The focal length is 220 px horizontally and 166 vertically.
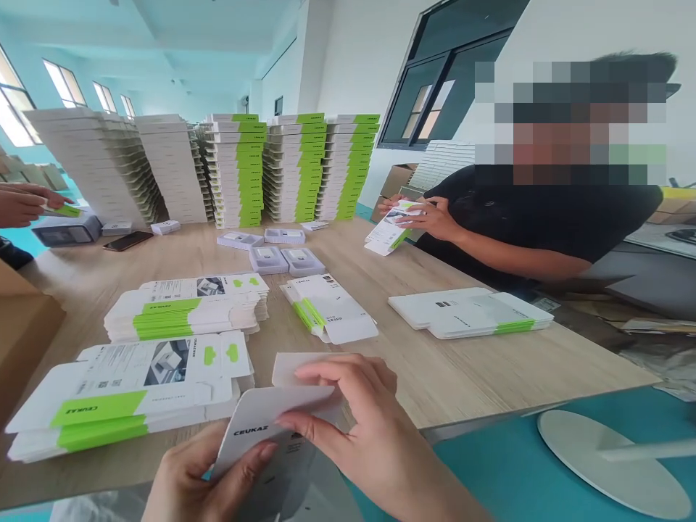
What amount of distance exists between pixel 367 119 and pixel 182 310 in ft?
3.008

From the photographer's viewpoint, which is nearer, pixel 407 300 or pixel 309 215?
pixel 407 300

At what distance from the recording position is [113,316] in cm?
24.0

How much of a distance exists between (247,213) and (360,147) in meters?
0.488

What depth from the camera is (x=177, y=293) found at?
0.316m

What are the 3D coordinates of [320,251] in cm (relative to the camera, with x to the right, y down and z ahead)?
(-8.5, -4.2, 73.9)

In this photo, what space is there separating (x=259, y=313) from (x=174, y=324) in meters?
0.141

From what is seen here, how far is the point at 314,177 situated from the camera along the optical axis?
0.828 metres

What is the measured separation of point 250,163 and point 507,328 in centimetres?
82.0

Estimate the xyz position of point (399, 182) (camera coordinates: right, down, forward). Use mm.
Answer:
(448, -993, 2478)

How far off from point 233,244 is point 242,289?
1.130ft

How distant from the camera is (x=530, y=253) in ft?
2.429

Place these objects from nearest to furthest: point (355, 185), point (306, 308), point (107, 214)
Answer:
1. point (306, 308)
2. point (107, 214)
3. point (355, 185)

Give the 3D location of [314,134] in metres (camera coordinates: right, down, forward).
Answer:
(-0.102, -0.543, 0.731)

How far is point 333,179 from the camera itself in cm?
88.1

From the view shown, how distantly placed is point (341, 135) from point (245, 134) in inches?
13.08

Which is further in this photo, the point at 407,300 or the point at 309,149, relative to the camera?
the point at 309,149

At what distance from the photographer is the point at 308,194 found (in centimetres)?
87.3

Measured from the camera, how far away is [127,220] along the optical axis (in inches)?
23.68

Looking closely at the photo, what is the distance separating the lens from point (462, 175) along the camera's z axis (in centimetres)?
94.0

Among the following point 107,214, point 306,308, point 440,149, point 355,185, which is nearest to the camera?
point 306,308

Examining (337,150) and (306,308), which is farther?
(337,150)

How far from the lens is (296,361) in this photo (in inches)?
7.78
